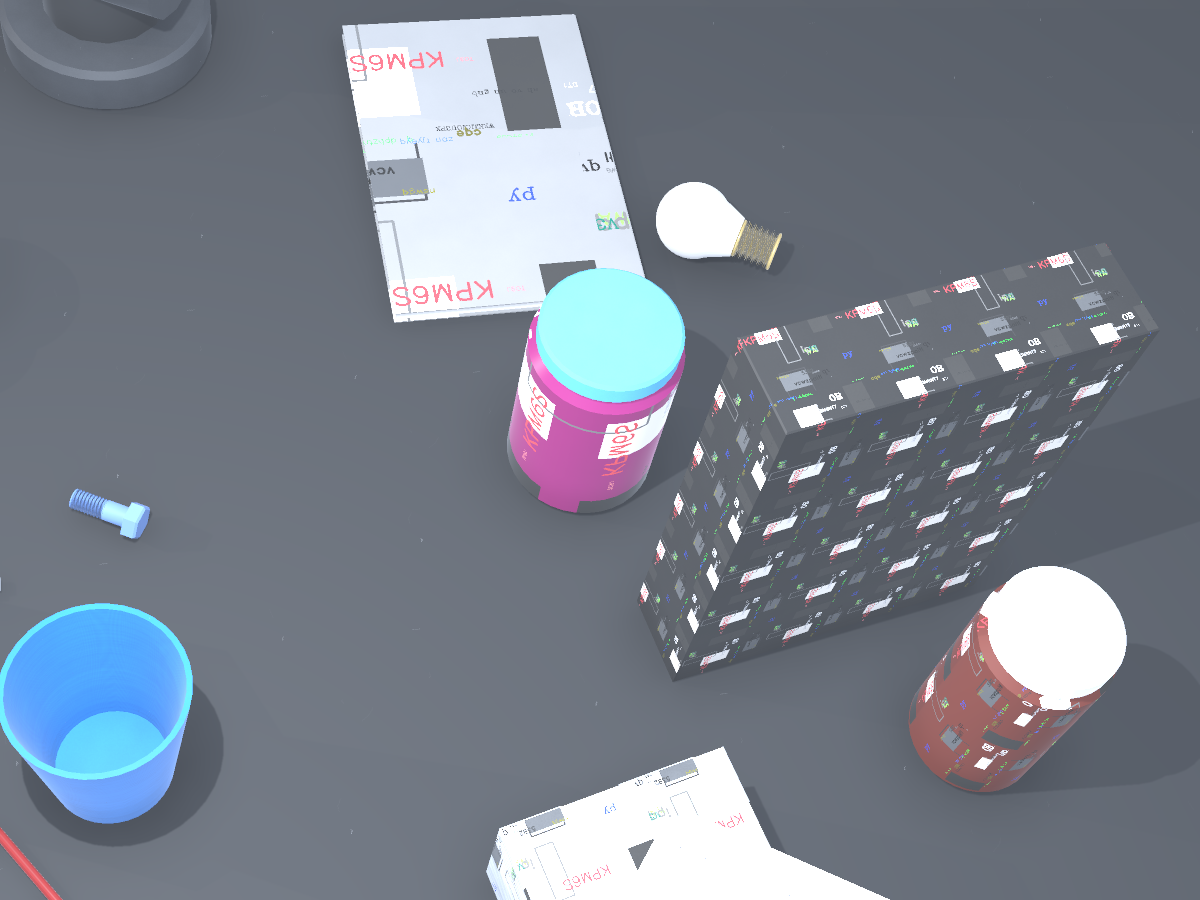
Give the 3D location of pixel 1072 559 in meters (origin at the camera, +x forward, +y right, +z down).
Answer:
(1.105, 0.289, 0.067)

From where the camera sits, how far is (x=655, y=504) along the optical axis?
1081 millimetres

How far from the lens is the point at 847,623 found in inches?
41.48

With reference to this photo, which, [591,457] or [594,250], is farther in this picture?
[594,250]

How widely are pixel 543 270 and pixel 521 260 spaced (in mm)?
15

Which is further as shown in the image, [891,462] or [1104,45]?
[1104,45]

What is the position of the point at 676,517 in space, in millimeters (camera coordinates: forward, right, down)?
(947, 40, 35)

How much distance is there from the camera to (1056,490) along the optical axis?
3.704 ft

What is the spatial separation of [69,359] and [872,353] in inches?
19.89

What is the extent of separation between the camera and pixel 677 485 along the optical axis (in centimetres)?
109.0

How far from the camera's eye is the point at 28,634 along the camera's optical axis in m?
0.874

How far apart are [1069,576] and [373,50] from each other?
591mm

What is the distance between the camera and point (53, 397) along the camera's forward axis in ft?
3.468

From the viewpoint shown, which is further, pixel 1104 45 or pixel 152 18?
pixel 1104 45

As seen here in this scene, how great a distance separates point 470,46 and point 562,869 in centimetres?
59.5

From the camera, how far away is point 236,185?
1154 mm

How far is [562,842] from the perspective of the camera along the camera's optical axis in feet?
2.928
